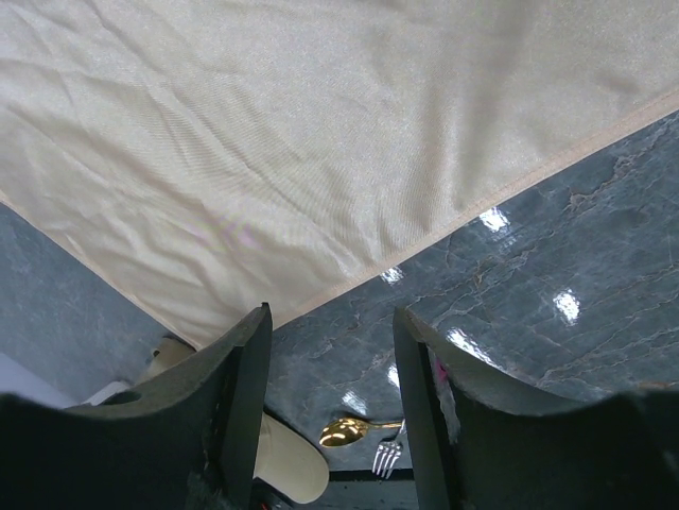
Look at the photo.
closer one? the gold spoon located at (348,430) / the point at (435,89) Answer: It looks like the point at (435,89) is nearer.
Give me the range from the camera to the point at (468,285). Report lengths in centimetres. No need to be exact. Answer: Maybe 24 centimetres.
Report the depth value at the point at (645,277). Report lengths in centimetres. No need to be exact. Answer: 20 centimetres or so.
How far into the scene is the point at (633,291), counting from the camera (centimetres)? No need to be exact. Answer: Around 20 centimetres.
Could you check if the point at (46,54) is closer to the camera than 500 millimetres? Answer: yes
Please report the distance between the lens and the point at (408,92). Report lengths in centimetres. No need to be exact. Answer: About 18 centimetres from the camera.
